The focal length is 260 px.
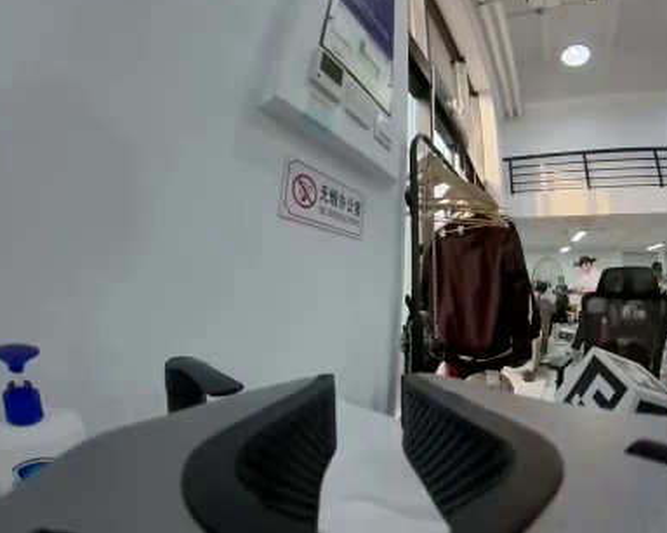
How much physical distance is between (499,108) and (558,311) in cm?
419.2

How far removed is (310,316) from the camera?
0.511 metres

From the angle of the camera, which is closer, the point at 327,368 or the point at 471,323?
the point at 327,368

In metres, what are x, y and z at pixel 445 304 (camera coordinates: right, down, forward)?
(0.575, 0.205, 1.280)

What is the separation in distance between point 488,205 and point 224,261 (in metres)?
0.869

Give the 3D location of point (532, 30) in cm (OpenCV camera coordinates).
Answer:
(325.0, -399.7, 267.7)

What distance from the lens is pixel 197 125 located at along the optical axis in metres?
0.328

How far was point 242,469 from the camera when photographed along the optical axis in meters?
0.061

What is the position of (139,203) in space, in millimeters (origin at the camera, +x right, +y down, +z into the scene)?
(-237, -72, 283)

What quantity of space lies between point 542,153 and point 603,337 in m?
4.822

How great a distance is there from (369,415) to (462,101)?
4207 mm

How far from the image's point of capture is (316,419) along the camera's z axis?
0.324 ft

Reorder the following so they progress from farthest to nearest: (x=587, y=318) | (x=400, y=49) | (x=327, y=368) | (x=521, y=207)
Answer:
(x=521, y=207) → (x=587, y=318) → (x=400, y=49) → (x=327, y=368)

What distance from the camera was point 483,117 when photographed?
384.6 centimetres

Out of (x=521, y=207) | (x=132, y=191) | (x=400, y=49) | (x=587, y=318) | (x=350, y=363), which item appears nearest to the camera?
(x=132, y=191)

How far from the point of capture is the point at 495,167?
3.723 metres

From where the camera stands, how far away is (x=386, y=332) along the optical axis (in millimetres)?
714

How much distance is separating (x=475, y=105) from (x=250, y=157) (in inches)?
204.74

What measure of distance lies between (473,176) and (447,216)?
7.424 feet

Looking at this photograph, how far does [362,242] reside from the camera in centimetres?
64.3

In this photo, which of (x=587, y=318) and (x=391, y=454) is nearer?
(x=391, y=454)

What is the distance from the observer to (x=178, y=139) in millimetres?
311

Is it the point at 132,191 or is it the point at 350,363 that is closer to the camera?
the point at 132,191
